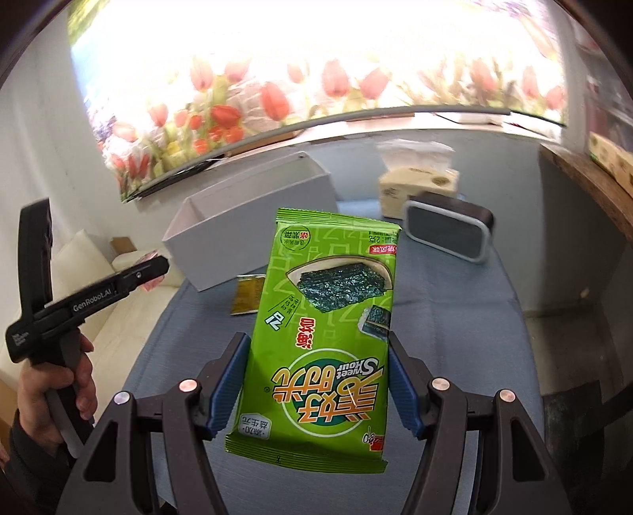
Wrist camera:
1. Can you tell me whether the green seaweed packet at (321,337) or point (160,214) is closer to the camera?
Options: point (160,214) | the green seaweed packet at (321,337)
the green seaweed packet at (321,337)
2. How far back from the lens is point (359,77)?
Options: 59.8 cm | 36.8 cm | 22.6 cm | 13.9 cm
36.8 cm
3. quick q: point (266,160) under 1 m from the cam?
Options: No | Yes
Yes
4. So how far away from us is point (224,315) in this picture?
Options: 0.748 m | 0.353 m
0.353 m
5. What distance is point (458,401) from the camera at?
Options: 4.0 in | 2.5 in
2.5 in
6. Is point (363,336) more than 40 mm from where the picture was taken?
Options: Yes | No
Yes
